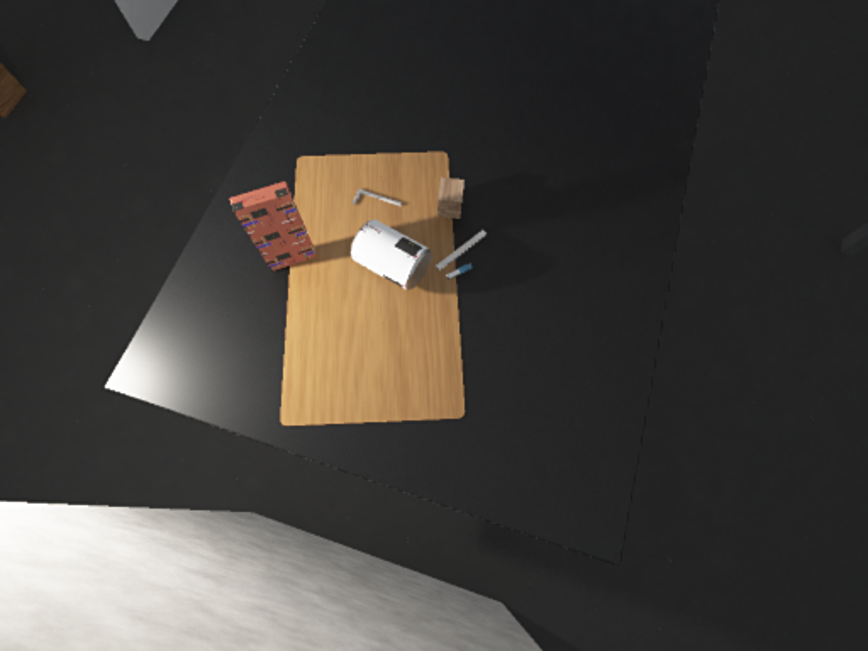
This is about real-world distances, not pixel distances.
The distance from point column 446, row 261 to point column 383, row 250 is 11.9 cm.
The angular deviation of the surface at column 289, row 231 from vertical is 0°.
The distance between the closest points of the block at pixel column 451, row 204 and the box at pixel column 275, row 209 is 21.7 cm.
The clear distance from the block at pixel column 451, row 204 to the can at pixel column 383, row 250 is 8.4 cm.
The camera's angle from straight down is 21°.
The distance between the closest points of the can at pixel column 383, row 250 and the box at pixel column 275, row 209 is 6.5 cm.
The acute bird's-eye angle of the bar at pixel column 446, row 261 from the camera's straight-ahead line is 49°.
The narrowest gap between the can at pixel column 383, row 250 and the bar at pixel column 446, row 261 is 1.5 cm.
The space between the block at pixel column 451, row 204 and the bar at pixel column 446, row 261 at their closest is 4.4 cm.
